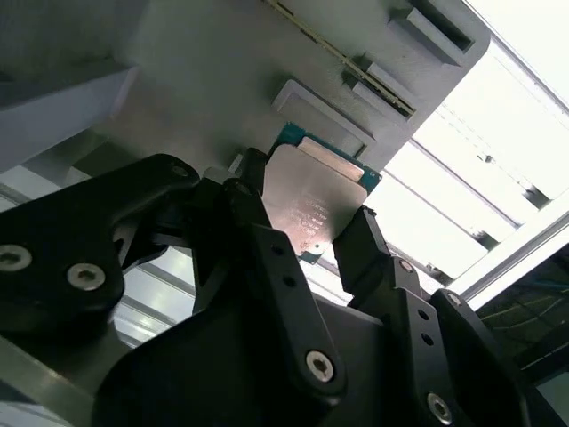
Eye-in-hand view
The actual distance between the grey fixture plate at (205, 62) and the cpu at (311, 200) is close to 96 millimetres.
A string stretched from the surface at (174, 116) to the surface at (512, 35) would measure 181 millimetres.
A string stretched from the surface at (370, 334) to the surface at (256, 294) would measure 31 millimetres.
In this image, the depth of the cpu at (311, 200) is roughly 142 millimetres.
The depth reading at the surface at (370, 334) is 85 millimetres.
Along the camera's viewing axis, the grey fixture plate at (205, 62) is 180 millimetres out.
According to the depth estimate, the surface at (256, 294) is 75 millimetres from the camera.
